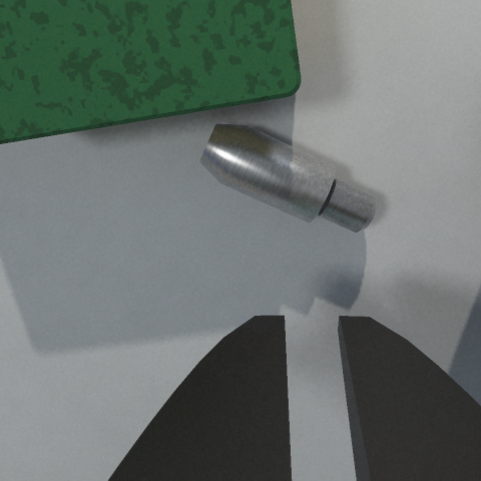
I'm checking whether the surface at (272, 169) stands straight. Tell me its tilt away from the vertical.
72°

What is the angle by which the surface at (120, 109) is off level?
0°

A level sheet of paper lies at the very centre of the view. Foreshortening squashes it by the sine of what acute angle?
68°

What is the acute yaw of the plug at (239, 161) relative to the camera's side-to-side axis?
24°

